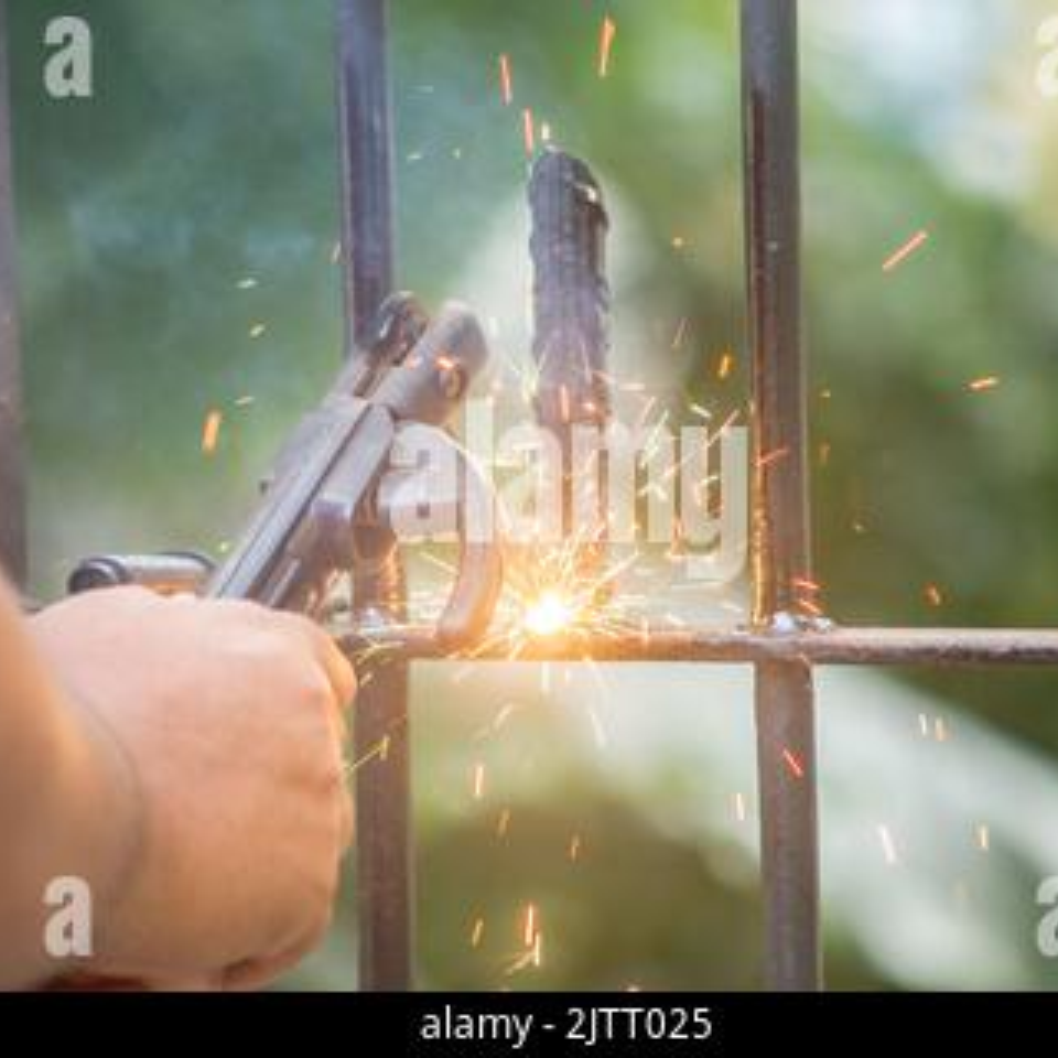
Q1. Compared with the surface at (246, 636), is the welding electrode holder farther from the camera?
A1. Yes.

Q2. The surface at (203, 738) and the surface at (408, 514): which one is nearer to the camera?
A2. The surface at (203, 738).

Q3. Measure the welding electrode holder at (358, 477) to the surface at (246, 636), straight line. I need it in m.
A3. 0.111 m.

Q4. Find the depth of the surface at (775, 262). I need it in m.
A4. 0.628 m.

